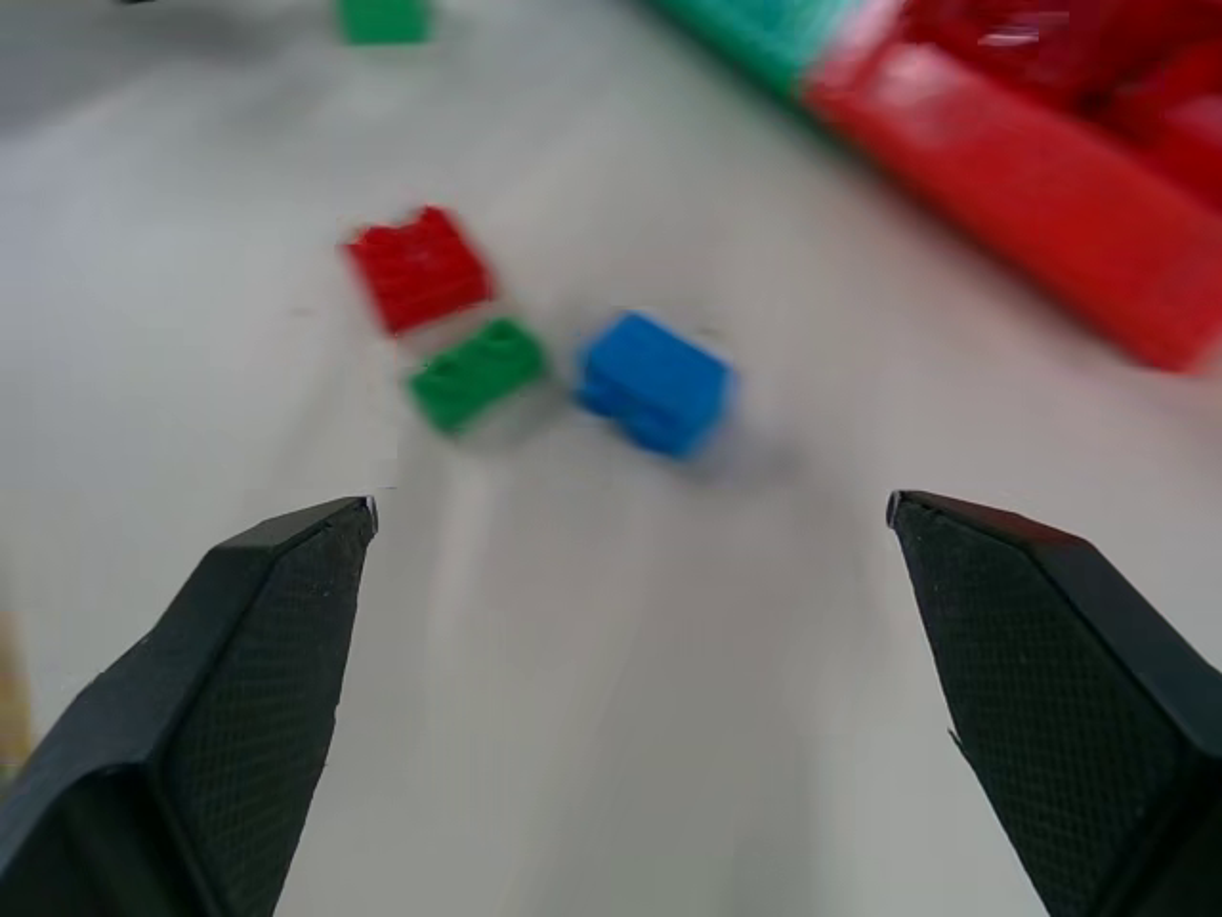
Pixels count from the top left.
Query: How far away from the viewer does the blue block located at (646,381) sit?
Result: 0.172 m
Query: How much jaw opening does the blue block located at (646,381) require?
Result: 0.035 m
